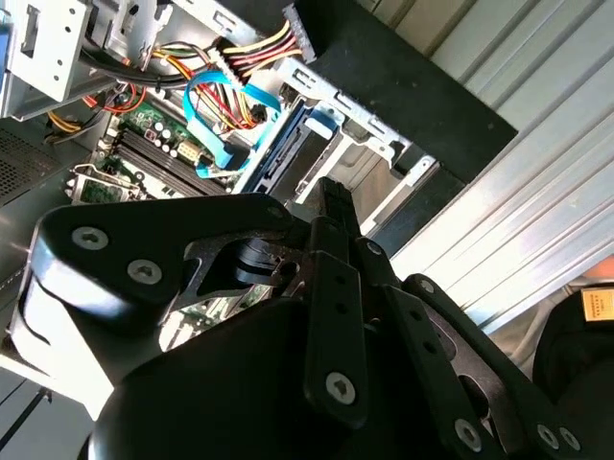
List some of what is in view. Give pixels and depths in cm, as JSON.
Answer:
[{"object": "disk", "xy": [275, 159], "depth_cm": 23.7}]

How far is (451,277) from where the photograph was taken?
455mm

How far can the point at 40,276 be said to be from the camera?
69mm

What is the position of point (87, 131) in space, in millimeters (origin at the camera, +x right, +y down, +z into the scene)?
(-234, -104, 404)

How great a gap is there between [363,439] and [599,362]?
0.777 metres

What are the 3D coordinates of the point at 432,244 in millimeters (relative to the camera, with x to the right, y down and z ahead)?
(145, 19, 436)

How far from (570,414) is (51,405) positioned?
1445 mm

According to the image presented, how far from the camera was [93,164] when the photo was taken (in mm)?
410

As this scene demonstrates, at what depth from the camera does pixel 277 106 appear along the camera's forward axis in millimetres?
272

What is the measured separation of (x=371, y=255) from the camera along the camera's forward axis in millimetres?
129

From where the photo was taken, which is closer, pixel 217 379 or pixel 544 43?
pixel 217 379

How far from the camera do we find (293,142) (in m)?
0.228

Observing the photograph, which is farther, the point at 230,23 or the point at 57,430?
the point at 57,430

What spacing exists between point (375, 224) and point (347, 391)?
0.175 meters

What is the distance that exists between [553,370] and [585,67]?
23.43 inches

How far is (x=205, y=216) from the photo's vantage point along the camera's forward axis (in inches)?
3.80

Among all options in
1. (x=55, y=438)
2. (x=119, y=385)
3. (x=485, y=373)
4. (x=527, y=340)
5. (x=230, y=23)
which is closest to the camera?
(x=119, y=385)

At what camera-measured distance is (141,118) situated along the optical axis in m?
0.379
